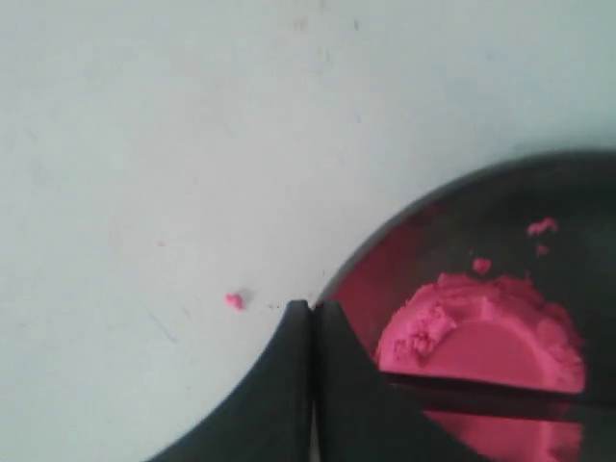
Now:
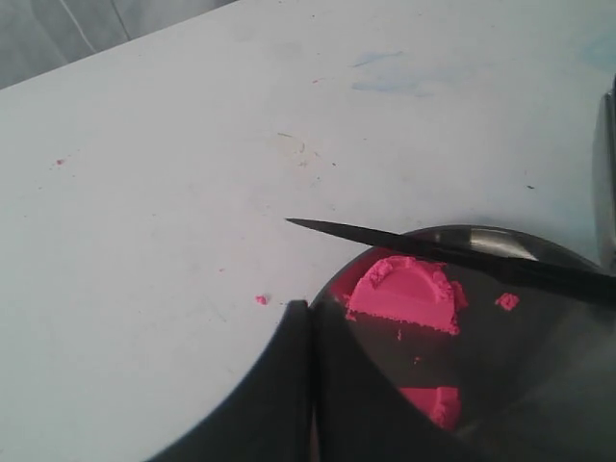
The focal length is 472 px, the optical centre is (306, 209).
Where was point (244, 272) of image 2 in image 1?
[204, 249]
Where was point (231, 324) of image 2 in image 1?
[184, 347]
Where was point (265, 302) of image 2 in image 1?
[242, 306]
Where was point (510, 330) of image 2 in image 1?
out of view
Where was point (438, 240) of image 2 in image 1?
[552, 187]
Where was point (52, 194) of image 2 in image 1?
out of view
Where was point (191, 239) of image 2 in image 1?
[106, 186]
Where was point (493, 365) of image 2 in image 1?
out of view
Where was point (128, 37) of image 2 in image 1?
out of view
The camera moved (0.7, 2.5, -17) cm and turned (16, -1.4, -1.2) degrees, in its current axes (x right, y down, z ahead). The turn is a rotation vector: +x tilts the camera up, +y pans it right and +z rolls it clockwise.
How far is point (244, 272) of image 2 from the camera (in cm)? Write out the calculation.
In image 1: (204, 249)
Lens distortion: small
Corrected for the turn = (204, 249) rotated by (-16, 1.4, 1.2) degrees = (208, 386)
Parallax in y = 386 - 272 = 114 px
Pixels from centre = 386 - 209 = 177 px
Depth = (focal length × move down - pixels from centre × move ahead) / parallax = (472 × 2.5 - 177 × (-17)) / 114 = (1180 - (-3009)) / 114 = 4189 / 114 = 36.7 cm
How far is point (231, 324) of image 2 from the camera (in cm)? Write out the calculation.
In image 1: (184, 347)
Lens distortion: small
Corrected for the turn = (184, 347) rotated by (-16, 1.4, 1.2) degrees = (176, 503)
Parallax in y = 503 - 324 = 179 px
Pixels from centre = 503 - 209 = 294 px
Depth = (focal length × move down - pixels from centre × move ahead) / parallax = (472 × 2.5 - 294 × (-17)) / 179 = (1180 - (-4998)) / 179 = 6178 / 179 = 34.5 cm
